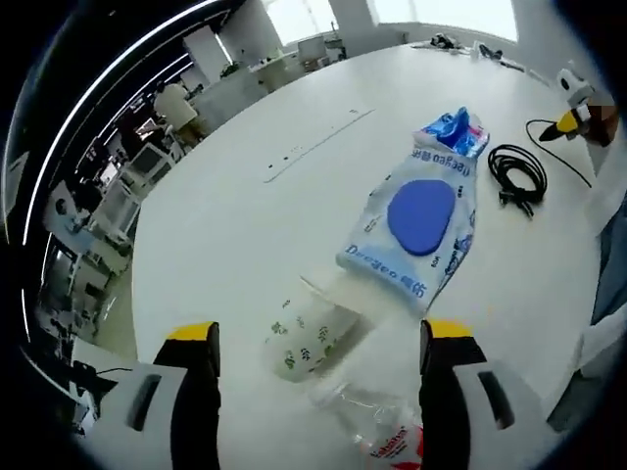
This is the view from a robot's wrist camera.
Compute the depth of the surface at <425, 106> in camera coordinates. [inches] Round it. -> Around 14 in
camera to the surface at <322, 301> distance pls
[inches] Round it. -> Around 6 in
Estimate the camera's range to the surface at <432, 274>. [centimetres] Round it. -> Around 18 cm
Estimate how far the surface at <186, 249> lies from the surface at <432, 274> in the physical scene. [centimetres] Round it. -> Around 40 cm
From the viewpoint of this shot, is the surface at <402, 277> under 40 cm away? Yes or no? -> Yes
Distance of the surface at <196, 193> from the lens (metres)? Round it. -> Around 0.45 m
